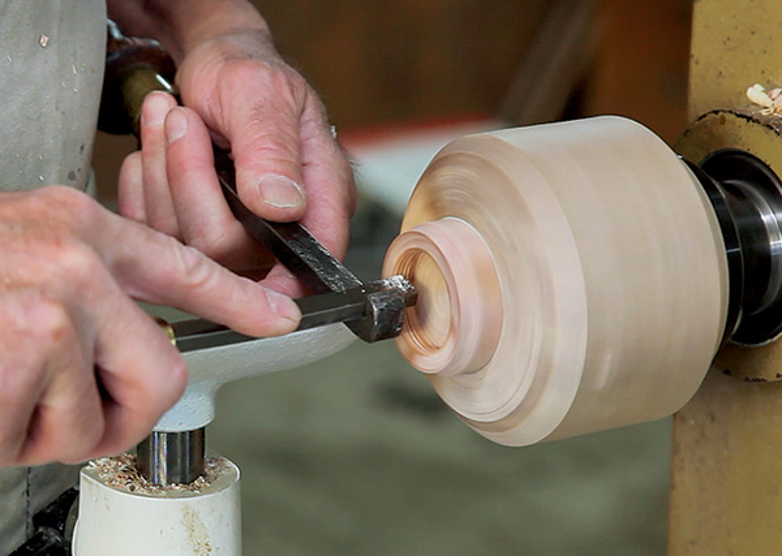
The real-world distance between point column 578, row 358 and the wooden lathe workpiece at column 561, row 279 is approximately 3.5 cm.
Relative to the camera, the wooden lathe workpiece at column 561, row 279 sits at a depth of 65.8 cm.
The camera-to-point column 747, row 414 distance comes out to 75.7 cm.
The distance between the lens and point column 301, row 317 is 63.7 cm.
